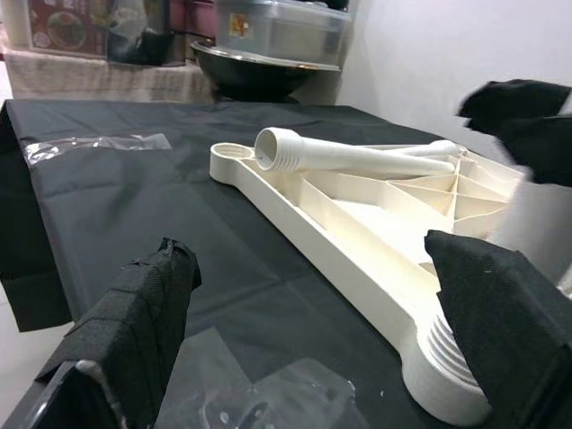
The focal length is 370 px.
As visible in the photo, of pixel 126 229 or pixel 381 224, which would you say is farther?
pixel 381 224

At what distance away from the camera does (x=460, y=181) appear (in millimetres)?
509

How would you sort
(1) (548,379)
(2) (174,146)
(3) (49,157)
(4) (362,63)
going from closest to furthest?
1. (1) (548,379)
2. (3) (49,157)
3. (2) (174,146)
4. (4) (362,63)

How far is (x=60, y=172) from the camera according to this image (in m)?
0.384

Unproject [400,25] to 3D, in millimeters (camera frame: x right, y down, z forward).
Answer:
(283, -466, 888)

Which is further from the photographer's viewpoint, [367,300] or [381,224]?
[381,224]

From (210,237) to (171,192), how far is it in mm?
90

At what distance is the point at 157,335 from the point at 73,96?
1.123m

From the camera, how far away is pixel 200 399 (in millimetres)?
196

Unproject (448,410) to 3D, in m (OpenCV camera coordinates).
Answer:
(0.091, 0.110, 0.203)

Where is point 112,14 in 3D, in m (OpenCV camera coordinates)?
(-0.461, -0.533, 0.969)

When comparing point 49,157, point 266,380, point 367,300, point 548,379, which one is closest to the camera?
point 548,379

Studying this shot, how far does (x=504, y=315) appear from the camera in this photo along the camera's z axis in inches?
2.80

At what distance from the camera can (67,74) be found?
95.9cm

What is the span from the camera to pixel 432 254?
101mm

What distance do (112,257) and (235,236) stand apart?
0.105 m

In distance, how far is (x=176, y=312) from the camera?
3.39 inches

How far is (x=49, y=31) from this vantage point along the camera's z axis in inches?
36.41

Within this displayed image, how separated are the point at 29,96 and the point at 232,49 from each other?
537 millimetres

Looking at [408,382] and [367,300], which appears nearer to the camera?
[408,382]

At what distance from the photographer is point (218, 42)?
102.8 cm

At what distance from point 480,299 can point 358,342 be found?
183 millimetres

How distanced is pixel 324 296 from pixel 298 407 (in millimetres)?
102
